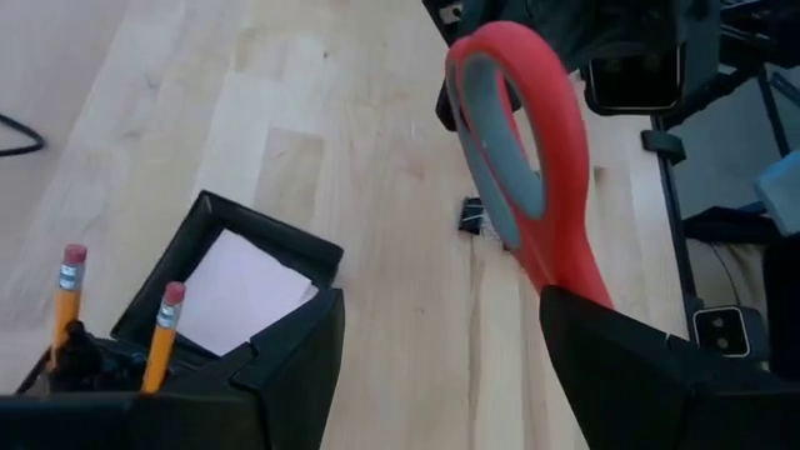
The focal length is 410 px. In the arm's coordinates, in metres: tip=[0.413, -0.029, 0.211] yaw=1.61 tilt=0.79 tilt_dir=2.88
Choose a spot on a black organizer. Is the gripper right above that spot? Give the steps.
Black organizer: pixel (239, 300)
Going straight down, the gripper lands at: (335, 362)
Error right in the image ≈ -0.071 m
Error up in the image ≈ 0.038 m
Image right, in the arm's axes = (cos(yaw), sin(yaw)) = (cos(1.61), sin(1.61)) = (-0.039, 0.999)
Image up, in the arm's axes = (-sin(yaw), cos(yaw)) = (-0.999, -0.039)
Move = error right × image right + error up × image up = -0.071 × (-0.039, 0.999) + 0.038 × (-0.999, -0.039) = (-0.035, -0.072) m
Goal = tip + move = (0.413, -0.029) + (-0.035, -0.072) = (0.378, -0.101) m
Length of the move = √((-0.035)² + (-0.072)²) = 0.080 m
Lined up (within 0.02 m)? 0.080 ≥ 0.02, so no
